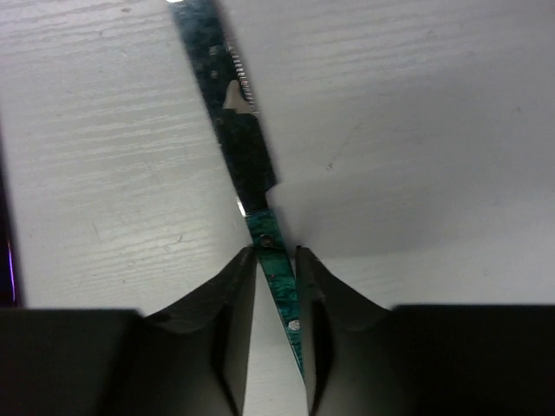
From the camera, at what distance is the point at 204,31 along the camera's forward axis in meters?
0.115

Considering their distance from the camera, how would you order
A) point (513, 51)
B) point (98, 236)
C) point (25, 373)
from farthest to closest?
point (98, 236)
point (513, 51)
point (25, 373)

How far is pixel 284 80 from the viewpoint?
0.122m

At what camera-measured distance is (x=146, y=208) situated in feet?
0.457

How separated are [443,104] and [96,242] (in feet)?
0.492

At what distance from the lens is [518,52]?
0.396ft

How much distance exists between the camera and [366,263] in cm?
15.2

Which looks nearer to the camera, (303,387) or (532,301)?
(303,387)

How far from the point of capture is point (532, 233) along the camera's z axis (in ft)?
0.489

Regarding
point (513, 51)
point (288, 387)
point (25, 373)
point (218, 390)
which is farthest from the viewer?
point (288, 387)

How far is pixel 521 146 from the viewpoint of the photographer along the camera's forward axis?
0.440ft

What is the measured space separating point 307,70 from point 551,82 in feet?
0.299

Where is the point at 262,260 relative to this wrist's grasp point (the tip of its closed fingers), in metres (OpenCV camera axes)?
(-0.005, 0.003, 0.000)

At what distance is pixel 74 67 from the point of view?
0.388 feet

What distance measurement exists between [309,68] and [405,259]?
0.300ft

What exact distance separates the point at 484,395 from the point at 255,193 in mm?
114

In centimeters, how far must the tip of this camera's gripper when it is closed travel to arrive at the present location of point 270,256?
0.2

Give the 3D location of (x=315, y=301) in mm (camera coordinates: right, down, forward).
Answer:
(10, 23, 85)

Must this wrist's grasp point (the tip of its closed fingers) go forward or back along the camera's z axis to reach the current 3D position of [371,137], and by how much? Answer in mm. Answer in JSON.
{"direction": "back", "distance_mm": 18}

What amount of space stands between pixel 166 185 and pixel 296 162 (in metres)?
0.052

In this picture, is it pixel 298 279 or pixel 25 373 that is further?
pixel 298 279

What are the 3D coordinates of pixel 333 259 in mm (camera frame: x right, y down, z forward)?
(26, 23, 151)

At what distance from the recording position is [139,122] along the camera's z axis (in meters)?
0.126

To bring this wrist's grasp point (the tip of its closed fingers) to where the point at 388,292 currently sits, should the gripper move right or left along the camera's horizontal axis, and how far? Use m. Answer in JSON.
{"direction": "right", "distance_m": 0.053}

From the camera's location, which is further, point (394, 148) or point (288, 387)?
point (288, 387)

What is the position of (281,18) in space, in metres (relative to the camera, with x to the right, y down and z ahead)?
(0.002, -0.064, 0.115)

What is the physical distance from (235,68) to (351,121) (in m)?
0.047
